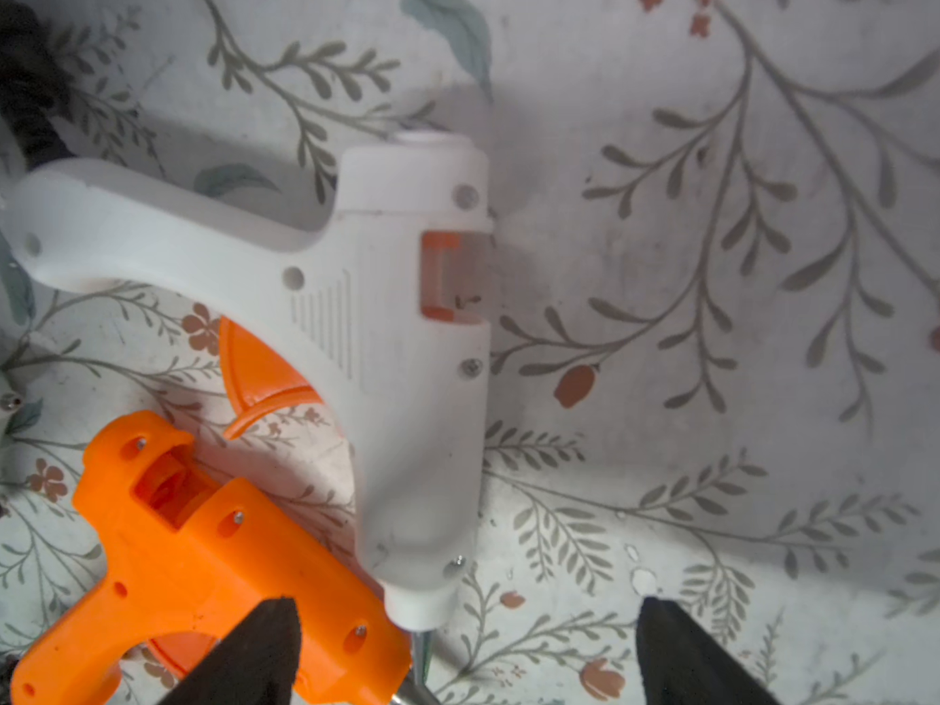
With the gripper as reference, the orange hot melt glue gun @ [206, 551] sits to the left.
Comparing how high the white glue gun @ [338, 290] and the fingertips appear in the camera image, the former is higher.
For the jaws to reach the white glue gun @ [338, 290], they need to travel 27mm left, 59mm up and 28mm forward.
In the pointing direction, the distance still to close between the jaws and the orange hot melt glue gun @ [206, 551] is 24mm.
